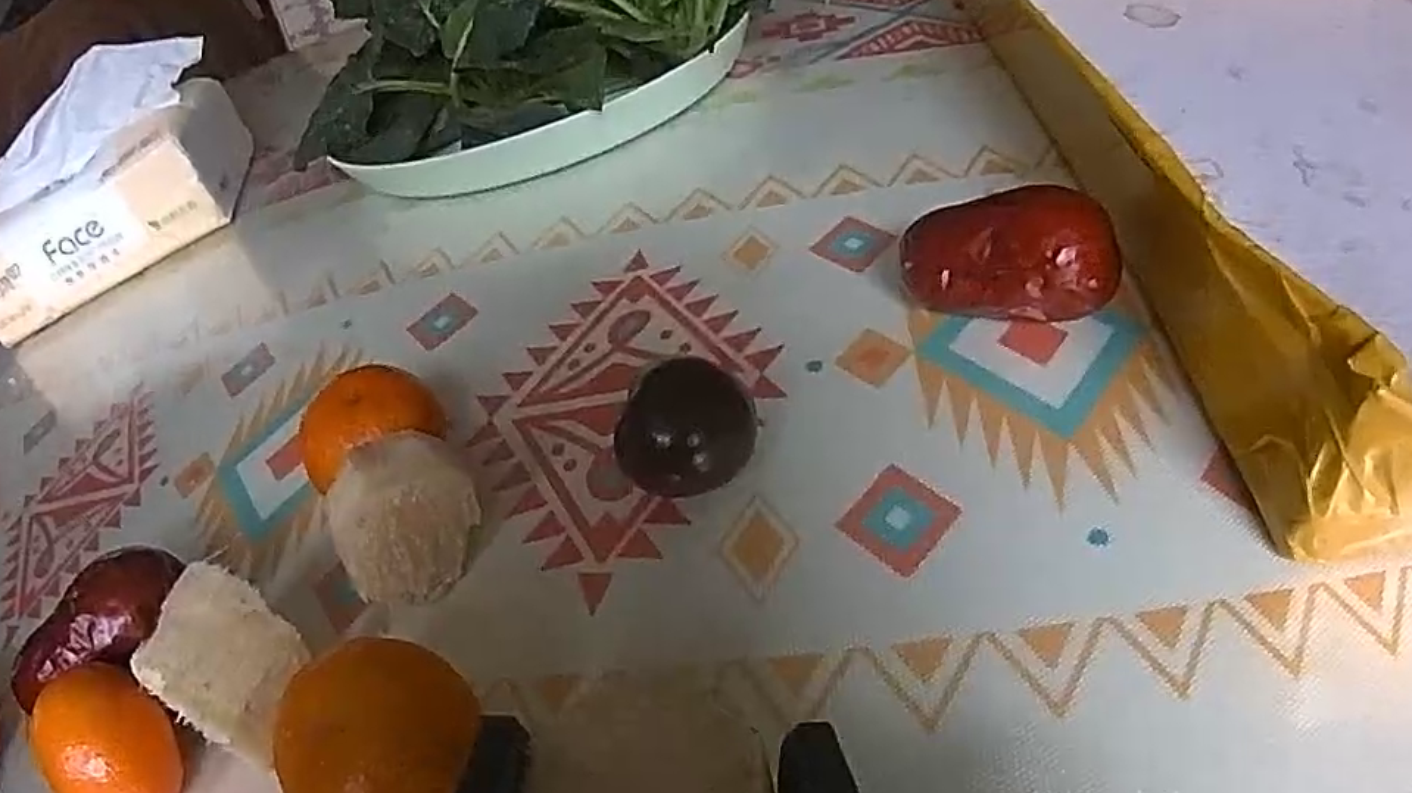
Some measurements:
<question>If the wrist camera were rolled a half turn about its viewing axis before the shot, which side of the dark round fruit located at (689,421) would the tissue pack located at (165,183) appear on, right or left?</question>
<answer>right</answer>
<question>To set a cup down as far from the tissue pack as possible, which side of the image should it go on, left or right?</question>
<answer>right</answer>
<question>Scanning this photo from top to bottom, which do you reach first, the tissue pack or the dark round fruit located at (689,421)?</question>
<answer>the tissue pack</answer>
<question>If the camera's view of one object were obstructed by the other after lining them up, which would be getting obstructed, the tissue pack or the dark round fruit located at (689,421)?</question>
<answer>the tissue pack</answer>
